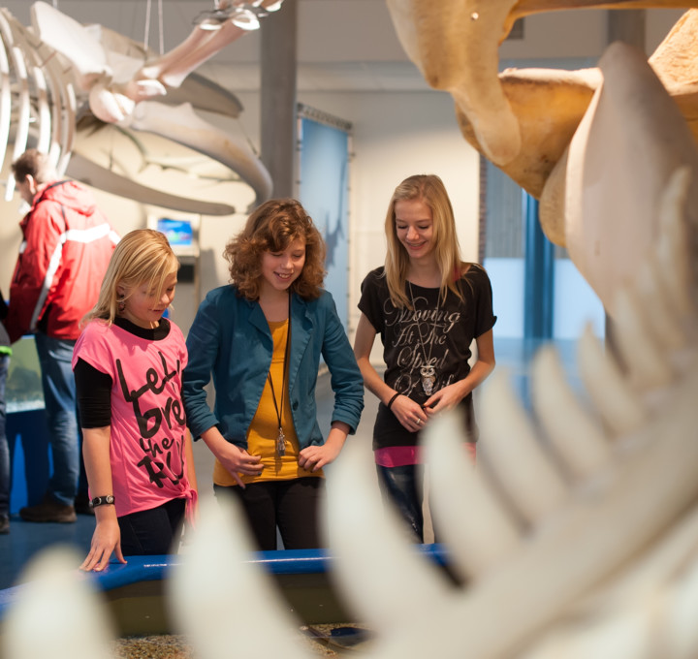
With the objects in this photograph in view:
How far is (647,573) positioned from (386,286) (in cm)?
188

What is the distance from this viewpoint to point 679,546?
0.36 meters

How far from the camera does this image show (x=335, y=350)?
215 centimetres

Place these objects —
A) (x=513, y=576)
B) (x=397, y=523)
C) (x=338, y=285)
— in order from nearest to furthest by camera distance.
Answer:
(x=513, y=576) → (x=397, y=523) → (x=338, y=285)

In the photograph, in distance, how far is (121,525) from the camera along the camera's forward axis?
1.92 metres

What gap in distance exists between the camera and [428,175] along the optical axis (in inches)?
86.9

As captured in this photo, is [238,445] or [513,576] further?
[238,445]

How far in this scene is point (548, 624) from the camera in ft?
1.17

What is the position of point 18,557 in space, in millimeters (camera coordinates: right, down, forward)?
(-1209, 836, 3145)

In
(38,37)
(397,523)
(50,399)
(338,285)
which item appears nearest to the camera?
(397,523)

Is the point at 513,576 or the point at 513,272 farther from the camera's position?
the point at 513,272

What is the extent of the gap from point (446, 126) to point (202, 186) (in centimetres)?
269

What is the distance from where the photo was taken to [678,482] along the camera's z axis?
40 cm

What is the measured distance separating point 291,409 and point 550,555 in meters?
1.69

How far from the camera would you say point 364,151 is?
8.84 meters

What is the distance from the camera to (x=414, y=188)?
7.06ft

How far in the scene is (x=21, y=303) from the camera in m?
3.53

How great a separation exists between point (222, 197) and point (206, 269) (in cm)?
66

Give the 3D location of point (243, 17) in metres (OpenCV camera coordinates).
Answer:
(-0.44, -1.29, 3.56)

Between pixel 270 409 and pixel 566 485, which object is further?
pixel 270 409

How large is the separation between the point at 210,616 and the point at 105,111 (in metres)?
4.58

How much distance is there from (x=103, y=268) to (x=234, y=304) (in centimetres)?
185

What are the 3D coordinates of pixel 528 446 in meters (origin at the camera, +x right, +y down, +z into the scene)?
(0.12, 0.08, 0.56)
